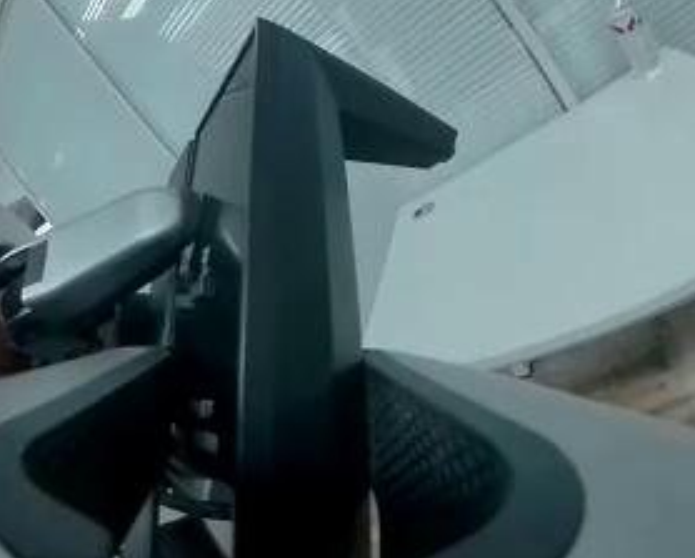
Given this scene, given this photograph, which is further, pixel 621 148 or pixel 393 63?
pixel 393 63

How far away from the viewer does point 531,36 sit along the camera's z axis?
0.73 m

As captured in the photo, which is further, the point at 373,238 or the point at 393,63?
the point at 373,238

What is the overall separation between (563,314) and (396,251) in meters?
0.49

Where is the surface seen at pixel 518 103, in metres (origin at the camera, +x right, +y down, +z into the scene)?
(0.460, -0.425, 0.887)

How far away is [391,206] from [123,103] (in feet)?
3.32

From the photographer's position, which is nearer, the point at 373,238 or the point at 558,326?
the point at 558,326

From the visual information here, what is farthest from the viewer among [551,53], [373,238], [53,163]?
[53,163]

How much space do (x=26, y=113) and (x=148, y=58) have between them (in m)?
0.89

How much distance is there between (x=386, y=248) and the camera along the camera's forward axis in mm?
1252

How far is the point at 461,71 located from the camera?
862 millimetres

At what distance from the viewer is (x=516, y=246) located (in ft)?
2.21

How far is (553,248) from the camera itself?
1.978ft

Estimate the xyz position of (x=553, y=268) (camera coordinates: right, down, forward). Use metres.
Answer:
(0.319, -0.004, 0.576)

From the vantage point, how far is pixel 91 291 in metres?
0.12

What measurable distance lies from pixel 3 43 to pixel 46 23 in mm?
379

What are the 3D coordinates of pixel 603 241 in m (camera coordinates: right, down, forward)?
(0.385, -0.038, 0.534)

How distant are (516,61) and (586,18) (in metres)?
0.20

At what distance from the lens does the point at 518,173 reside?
0.81 meters

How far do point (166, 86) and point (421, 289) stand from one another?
1007 millimetres

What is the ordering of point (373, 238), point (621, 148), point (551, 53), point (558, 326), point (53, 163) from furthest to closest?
1. point (53, 163)
2. point (373, 238)
3. point (551, 53)
4. point (621, 148)
5. point (558, 326)

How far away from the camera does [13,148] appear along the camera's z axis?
4.641ft

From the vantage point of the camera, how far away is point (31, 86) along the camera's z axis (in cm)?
113.5
